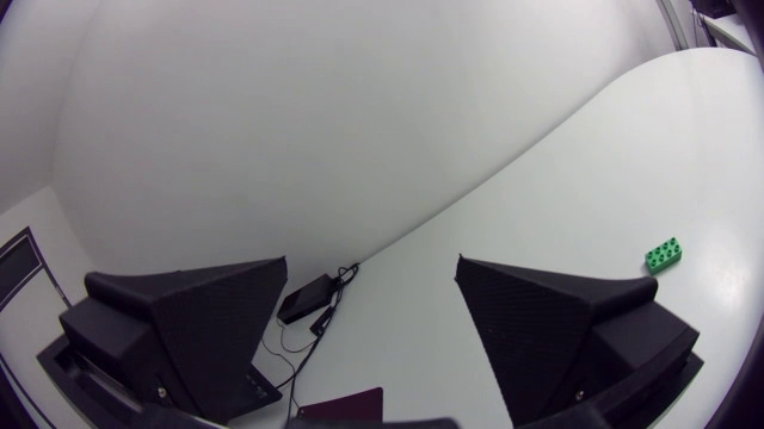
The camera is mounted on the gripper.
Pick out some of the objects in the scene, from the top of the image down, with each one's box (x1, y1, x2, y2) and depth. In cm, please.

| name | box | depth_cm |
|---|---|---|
| black power adapter | [277, 274, 338, 324] | 85.1 |
| dark maroon notebook | [297, 387, 383, 422] | 40.0 |

